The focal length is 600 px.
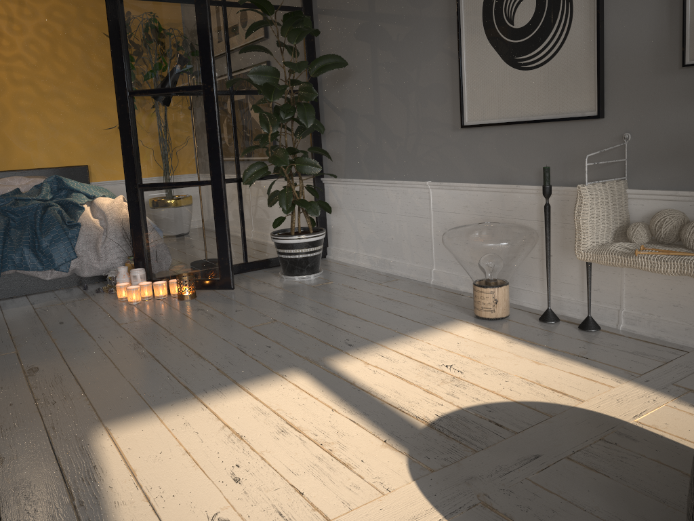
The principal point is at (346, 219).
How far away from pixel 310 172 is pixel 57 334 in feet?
5.27

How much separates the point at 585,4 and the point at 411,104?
121 cm

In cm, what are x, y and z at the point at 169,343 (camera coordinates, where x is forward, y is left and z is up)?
(271, 80, -56)

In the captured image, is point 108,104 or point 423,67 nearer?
point 423,67

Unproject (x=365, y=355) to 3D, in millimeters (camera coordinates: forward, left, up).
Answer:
(2407, -75, -547)

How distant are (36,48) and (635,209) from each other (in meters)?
5.46

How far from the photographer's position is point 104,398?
84.5 inches

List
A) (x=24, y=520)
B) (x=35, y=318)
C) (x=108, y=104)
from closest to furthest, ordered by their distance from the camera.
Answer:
1. (x=24, y=520)
2. (x=35, y=318)
3. (x=108, y=104)

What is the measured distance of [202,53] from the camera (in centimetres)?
344

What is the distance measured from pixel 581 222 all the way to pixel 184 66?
2.37m

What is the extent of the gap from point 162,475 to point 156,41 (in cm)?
263

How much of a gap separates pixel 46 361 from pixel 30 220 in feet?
5.38

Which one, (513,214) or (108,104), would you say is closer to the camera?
(513,214)

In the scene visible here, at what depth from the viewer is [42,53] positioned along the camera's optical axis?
5.70 m

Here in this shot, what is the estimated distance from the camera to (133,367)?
96.0 inches

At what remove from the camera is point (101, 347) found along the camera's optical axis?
107 inches

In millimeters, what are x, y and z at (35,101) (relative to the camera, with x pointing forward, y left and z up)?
(5696, 2959, 1121)

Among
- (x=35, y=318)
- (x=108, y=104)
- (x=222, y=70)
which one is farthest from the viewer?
(x=108, y=104)

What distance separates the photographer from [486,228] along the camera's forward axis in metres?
2.67

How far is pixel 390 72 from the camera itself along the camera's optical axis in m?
3.62

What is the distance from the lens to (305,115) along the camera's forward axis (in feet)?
11.6

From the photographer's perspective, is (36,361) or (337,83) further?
(337,83)

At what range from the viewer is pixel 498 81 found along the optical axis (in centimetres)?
291
